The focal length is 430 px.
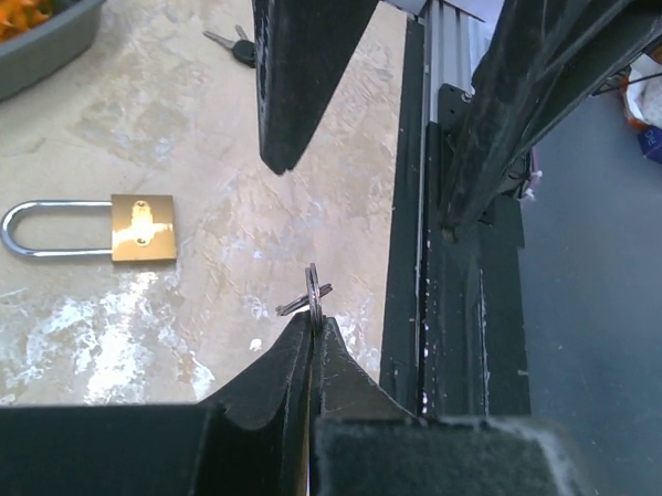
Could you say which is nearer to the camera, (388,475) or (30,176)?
(388,475)

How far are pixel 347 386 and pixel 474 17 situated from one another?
743 millimetres

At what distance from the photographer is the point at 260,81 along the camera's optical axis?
11.2cm

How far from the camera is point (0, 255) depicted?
29.9cm

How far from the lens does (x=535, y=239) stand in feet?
1.626

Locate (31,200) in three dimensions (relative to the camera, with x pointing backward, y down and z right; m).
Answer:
(-0.321, -0.035, -0.223)

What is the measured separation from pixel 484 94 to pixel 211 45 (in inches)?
17.42

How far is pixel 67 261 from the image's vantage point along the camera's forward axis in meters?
0.314

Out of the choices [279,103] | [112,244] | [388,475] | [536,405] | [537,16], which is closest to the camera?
[388,475]

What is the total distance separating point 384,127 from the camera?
498 mm

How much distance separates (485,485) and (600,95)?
2.821 feet

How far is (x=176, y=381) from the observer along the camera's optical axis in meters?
0.304

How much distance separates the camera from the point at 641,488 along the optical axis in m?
0.398

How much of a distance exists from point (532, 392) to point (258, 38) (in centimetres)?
40.6

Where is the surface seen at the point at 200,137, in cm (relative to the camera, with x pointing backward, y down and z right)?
(-40.2, -10.2, -12.1)

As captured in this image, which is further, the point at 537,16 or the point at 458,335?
the point at 458,335

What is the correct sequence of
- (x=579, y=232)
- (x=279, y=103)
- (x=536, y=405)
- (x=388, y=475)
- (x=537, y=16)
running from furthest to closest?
(x=579, y=232) > (x=536, y=405) > (x=279, y=103) > (x=537, y=16) > (x=388, y=475)

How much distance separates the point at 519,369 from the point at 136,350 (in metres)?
0.337

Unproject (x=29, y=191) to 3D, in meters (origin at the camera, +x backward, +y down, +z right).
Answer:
(-0.325, -0.042, -0.227)

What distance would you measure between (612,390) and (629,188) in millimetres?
331

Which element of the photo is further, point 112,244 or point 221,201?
point 221,201

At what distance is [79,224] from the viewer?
32.7 cm

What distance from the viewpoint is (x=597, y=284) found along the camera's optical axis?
0.501 meters
